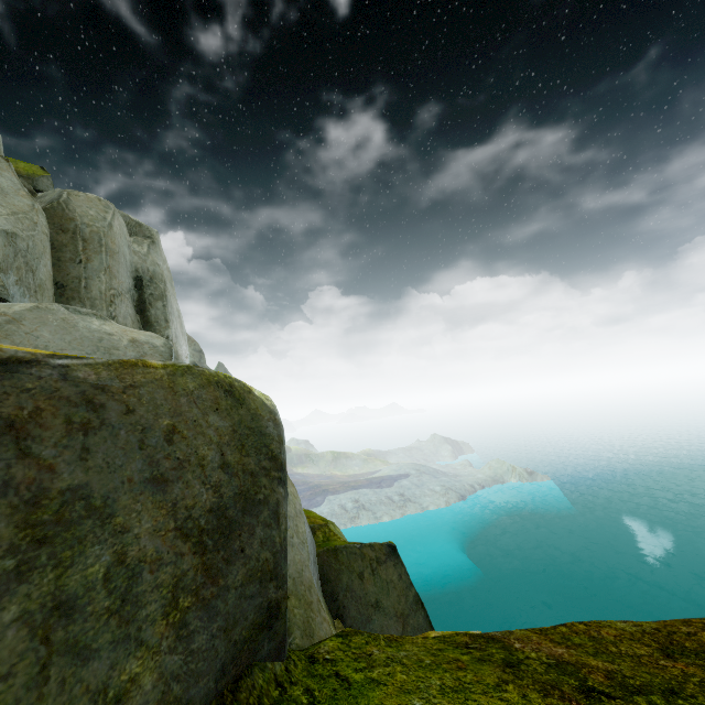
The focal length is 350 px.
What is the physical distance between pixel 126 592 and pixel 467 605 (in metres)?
46.7

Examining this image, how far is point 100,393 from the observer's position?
3.53 feet

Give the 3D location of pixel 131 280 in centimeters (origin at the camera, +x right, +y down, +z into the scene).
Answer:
(-752, -246, 1201)

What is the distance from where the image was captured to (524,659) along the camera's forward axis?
59.7 inches

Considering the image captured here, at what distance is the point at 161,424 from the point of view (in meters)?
1.19

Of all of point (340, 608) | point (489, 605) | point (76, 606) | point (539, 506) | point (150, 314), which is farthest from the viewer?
point (539, 506)

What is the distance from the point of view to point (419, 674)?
4.35 feet

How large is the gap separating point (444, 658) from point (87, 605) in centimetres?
139

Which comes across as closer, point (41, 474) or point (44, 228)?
point (41, 474)

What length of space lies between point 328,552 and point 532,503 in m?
60.7

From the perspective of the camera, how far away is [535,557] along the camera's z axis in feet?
174

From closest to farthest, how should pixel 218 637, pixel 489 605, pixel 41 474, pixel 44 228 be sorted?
pixel 41 474
pixel 218 637
pixel 44 228
pixel 489 605

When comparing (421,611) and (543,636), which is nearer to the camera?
(543,636)

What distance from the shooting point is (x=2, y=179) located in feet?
24.2

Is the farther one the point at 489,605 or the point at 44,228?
the point at 489,605

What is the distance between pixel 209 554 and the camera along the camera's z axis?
1130 millimetres

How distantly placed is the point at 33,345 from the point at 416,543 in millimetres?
48028

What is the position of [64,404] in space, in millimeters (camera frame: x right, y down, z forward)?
(-802, 146, 981)

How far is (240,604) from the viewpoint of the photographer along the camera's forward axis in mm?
1127

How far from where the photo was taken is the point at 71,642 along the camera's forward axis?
80 centimetres

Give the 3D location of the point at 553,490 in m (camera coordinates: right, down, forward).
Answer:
(34.17, 23.49, 59.91)

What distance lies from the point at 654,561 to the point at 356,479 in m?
44.0

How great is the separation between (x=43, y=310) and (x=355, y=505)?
53.1 meters
